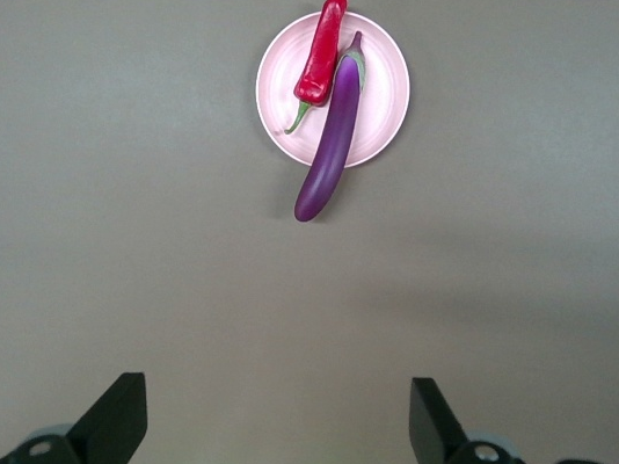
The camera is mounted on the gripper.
[request] how far sideways is the purple eggplant from the tool tip
(Unit: centimeters)
[reply] Right: 4.2 cm
[request] gripper pushed 20 cm where it points... still short of the purple eggplant?
[reply] Yes
[request] To have my jaws aim straight at the purple eggplant, which way in my camera view: up or down?
[reply] Up
